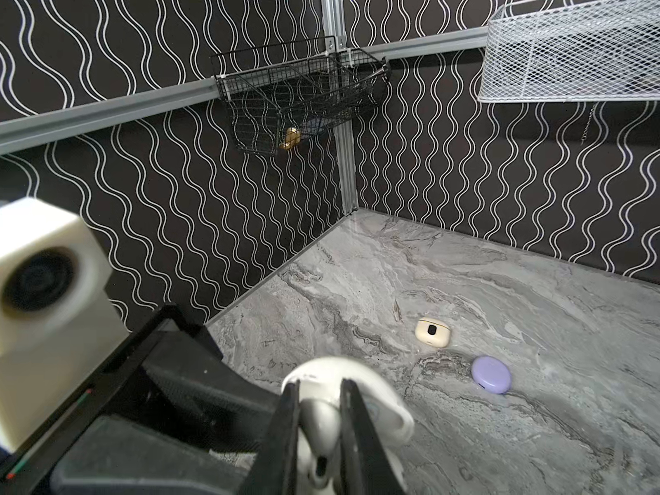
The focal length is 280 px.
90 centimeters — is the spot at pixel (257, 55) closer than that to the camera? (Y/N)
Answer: Y
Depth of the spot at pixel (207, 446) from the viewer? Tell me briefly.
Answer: 14.0 centimeters, roughly.
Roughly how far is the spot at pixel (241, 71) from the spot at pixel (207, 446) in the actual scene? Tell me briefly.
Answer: 55.7 centimeters or so.
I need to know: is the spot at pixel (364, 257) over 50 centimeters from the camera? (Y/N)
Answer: Y
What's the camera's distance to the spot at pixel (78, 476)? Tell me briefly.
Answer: It's roughly 8.5 centimeters from the lens.
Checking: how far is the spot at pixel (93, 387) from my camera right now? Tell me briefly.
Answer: 11.2 centimeters.
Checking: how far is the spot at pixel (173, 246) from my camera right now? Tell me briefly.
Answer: Roughly 52.5 centimeters from the viewpoint.
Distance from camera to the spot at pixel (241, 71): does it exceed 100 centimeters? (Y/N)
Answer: N
